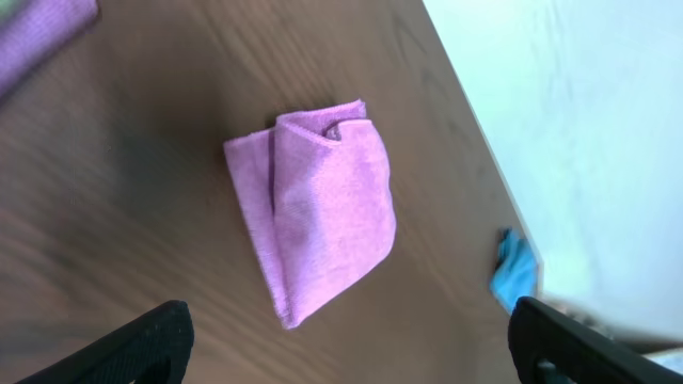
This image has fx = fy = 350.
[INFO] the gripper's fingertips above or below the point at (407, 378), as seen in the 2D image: above
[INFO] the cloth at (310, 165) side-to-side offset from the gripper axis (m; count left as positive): 0.02
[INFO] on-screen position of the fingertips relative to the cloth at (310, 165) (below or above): below
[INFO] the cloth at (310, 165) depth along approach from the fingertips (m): 0.15
